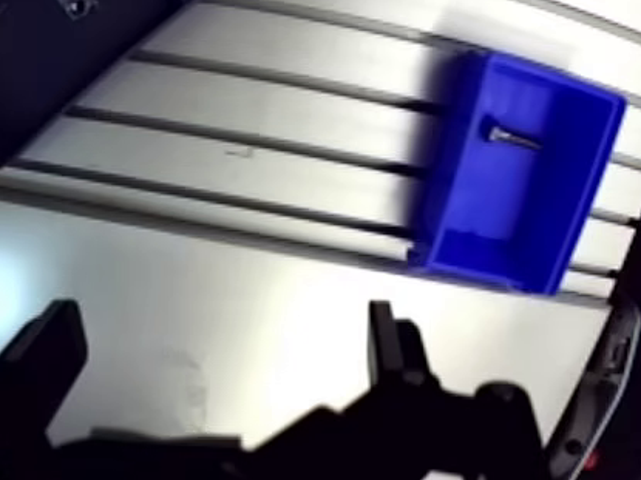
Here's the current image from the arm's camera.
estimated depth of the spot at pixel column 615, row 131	14 in.
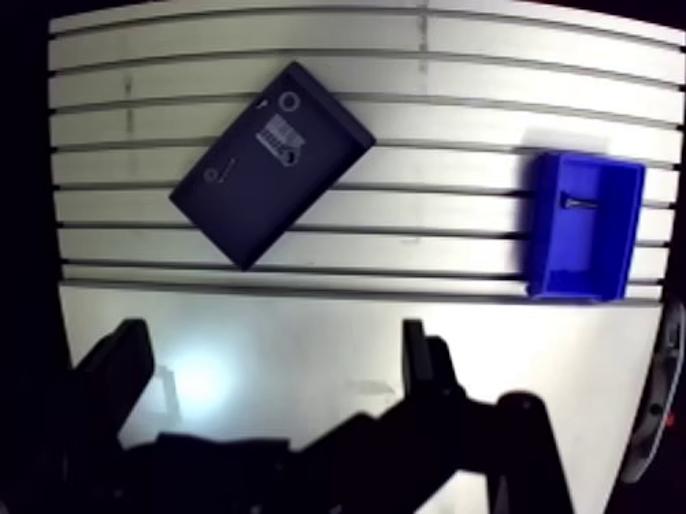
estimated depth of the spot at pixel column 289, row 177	23 in.
